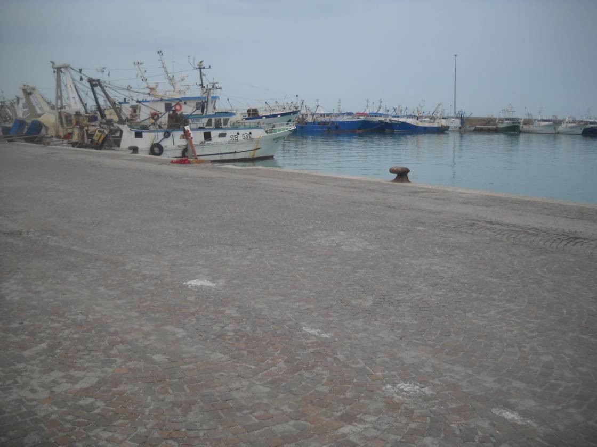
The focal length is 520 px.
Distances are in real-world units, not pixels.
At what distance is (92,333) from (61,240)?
3.69 metres

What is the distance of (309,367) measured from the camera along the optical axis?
12.6ft

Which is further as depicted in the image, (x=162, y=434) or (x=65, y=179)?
(x=65, y=179)

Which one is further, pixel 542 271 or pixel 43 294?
pixel 542 271

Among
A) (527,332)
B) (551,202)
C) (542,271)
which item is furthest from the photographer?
(551,202)

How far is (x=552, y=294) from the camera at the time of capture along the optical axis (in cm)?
547

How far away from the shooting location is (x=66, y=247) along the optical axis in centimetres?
714

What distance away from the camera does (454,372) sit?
3.80 m

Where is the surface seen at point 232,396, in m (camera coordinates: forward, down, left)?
(3.43, 1.14, 0.44)

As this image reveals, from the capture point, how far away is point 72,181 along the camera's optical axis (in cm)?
1417

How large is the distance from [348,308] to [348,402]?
1.65 metres

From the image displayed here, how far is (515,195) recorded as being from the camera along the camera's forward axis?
13102 millimetres

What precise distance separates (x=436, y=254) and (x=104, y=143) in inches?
1347

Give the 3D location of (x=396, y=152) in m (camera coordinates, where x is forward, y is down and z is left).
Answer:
(54.81, -7.42, -10.33)

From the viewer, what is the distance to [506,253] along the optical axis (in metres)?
7.14

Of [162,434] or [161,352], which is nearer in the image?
[162,434]

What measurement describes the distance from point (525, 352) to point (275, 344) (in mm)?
1983

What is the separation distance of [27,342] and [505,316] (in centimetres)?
413

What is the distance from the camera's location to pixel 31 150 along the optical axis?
1096 inches

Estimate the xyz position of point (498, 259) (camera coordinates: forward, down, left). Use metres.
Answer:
(6.79, 0.47, -2.60)

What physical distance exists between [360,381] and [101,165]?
17.7 metres

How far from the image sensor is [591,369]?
388 centimetres

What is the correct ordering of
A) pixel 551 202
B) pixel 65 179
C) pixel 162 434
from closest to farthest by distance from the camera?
pixel 162 434 → pixel 551 202 → pixel 65 179
